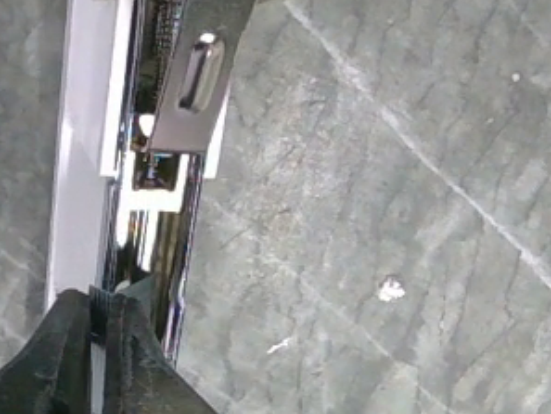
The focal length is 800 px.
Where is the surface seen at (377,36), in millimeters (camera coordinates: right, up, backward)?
(20, 35, -172)

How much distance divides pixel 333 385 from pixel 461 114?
7.3 cm

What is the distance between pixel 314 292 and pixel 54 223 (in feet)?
0.210

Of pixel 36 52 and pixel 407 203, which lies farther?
pixel 407 203

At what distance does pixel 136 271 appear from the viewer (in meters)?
0.145

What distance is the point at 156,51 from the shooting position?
12.3 centimetres

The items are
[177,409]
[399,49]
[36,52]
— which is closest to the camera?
[177,409]

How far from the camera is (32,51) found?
15.4 cm

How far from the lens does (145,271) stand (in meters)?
0.145

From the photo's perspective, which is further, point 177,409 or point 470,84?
point 470,84

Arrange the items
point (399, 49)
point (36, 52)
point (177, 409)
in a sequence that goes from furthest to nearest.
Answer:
point (399, 49) > point (36, 52) > point (177, 409)

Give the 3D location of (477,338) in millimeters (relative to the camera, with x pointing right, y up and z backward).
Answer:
(50, -33, -212)

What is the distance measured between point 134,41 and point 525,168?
10.7 cm

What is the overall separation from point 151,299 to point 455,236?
0.083 meters

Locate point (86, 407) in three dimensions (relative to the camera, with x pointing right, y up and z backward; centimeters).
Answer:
(-2.3, -2.4, -9.3)

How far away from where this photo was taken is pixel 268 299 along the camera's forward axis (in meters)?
0.192

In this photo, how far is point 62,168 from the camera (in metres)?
0.164

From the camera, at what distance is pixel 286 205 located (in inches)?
7.19

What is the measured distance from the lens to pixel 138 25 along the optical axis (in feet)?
0.401

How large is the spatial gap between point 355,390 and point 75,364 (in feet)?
0.387

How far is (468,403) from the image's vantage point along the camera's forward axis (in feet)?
0.723

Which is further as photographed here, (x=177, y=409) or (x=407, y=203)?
(x=407, y=203)

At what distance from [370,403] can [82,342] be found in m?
0.117
